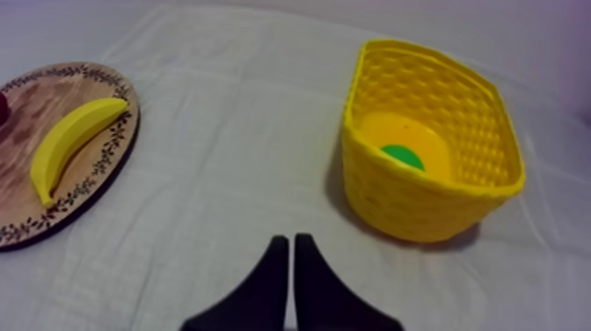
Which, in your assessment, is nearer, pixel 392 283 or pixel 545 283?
pixel 392 283

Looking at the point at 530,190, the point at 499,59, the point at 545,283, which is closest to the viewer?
the point at 545,283

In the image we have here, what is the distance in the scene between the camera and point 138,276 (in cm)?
24.6

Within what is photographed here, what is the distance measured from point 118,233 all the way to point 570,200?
600mm

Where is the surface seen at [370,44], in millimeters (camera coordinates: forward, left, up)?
(361, -73, 137)

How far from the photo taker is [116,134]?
0.327 metres

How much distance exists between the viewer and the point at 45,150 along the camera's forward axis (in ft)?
0.885

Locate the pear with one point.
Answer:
(402, 157)

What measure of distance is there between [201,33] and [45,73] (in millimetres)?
260

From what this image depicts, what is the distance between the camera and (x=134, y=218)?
0.280 m

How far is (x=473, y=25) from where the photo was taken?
1.819 ft

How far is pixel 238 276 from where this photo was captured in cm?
26.7

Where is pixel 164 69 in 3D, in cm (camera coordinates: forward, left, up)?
(43.1, 19.6, 13.5)

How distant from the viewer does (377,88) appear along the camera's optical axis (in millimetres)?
414

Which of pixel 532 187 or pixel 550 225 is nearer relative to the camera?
pixel 550 225

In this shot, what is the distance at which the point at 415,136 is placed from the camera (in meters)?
0.427

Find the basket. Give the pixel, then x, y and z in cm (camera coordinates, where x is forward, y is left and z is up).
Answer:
[414, 207], at (26.5, -8.8, -3.3)

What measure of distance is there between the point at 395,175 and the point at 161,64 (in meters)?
0.362

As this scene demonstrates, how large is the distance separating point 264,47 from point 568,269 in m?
0.543
